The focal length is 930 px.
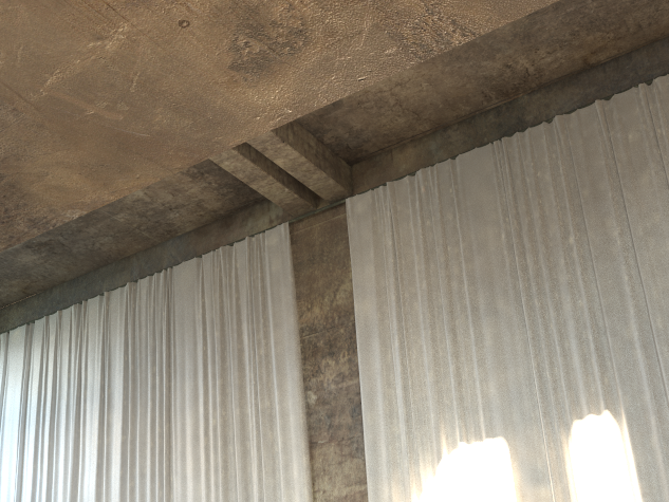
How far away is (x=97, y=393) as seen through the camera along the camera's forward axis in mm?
15998

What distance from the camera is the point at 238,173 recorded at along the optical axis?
1394 cm

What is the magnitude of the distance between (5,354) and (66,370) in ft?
6.21

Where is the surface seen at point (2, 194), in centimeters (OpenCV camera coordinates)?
(-171, -28, 483)

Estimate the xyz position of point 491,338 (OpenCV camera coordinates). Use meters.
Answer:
(2.09, 1.17, 12.25)

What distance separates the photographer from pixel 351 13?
3.82 metres

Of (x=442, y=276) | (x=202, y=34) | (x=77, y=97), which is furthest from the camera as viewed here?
(x=442, y=276)

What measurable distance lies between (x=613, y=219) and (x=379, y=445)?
170 inches

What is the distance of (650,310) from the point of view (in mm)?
11196

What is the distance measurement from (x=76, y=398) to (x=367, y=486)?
6.27 m

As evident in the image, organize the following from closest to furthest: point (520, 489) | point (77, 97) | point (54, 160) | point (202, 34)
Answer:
point (202, 34)
point (77, 97)
point (54, 160)
point (520, 489)

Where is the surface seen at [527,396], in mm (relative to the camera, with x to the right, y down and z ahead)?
(2454, 1852, 11664)

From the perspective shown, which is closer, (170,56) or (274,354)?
(170,56)

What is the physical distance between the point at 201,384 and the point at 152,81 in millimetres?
11133

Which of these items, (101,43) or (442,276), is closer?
(101,43)

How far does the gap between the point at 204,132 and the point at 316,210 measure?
10.4 meters

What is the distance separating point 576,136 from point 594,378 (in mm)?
3399

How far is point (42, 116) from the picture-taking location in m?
4.28

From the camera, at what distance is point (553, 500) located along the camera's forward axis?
11.0m

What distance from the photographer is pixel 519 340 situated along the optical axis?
12018 millimetres

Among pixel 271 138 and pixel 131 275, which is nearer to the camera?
pixel 271 138

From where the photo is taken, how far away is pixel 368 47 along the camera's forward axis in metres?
4.01

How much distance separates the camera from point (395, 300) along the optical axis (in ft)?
43.5
